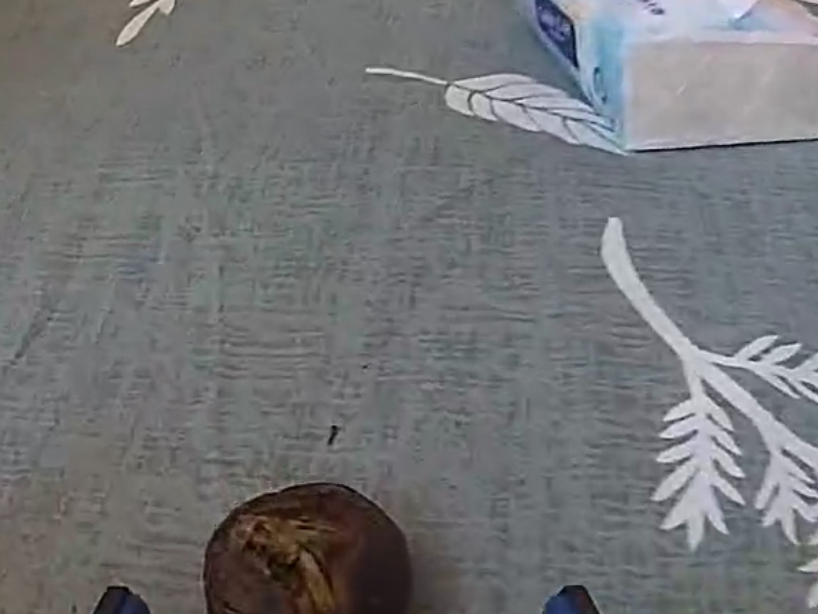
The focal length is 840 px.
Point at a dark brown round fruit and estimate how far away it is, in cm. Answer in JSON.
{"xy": [309, 581], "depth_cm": 14.5}
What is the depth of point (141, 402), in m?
0.207
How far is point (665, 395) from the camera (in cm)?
19.2
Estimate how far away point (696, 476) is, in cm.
17.5
